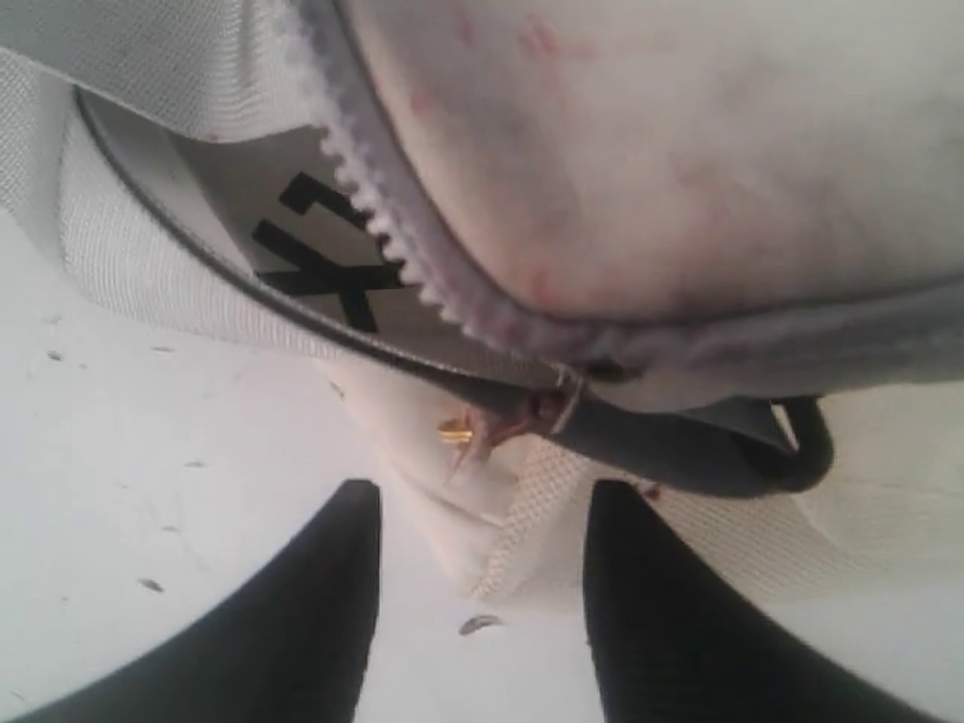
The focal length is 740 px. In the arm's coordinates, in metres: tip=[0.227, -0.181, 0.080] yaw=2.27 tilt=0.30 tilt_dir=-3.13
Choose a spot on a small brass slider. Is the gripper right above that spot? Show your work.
Small brass slider: pixel (461, 433)
Spot straight below the gripper: (445, 442)
Gap right in the picture ≈ 0.004 m
Gap up in the picture ≈ 0.002 m
Picture right, in the arm's axes = (cos(yaw), sin(yaw)) = (cos(2.27), sin(2.27)) = (-0.644, 0.765)
Picture up, in the arm's axes = (-sin(yaw), cos(yaw)) = (-0.765, -0.644)
Move = gap right × picture right + gap up × picture up = 0.004 × (-0.644, 0.765) + 0.002 × (-0.765, -0.644) = (-0.004, 0.002) m
New position = tip + move = (0.227, -0.181) + (-0.004, 0.002) = (0.223, -0.179) m
Length of the move = √((-0.004)² + 0.002²) = 0.004 m
Lined up (within 0.02 m)? 0.004 < 0.02, so yes
